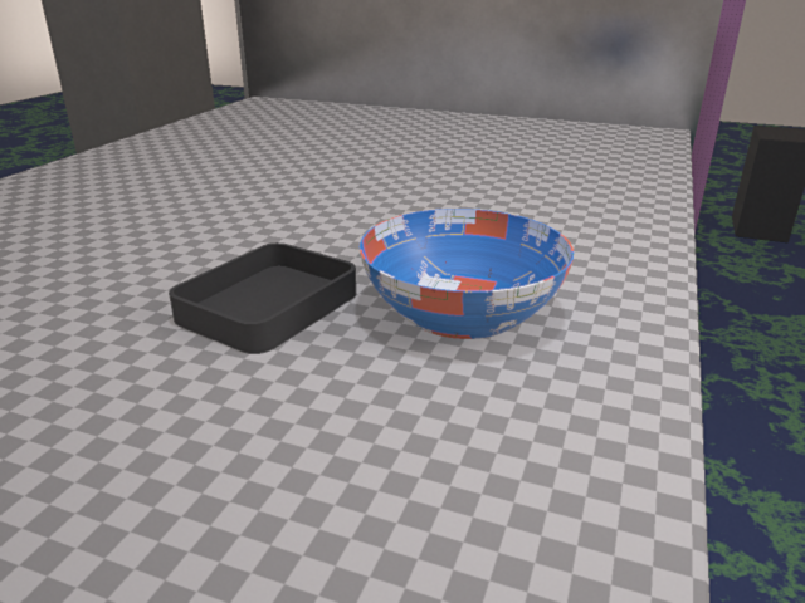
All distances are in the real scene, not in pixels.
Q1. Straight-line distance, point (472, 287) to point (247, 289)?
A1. Around 20.4 centimeters

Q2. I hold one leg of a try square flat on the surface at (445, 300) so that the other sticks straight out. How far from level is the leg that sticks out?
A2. Around 13°

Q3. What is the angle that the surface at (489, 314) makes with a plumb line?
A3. Around 27°

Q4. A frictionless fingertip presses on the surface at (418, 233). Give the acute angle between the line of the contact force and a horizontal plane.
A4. Around 23°

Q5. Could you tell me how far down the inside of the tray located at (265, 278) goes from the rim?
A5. Around 2.3 centimeters

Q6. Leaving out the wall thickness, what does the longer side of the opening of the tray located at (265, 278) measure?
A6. Around 12.8 centimeters

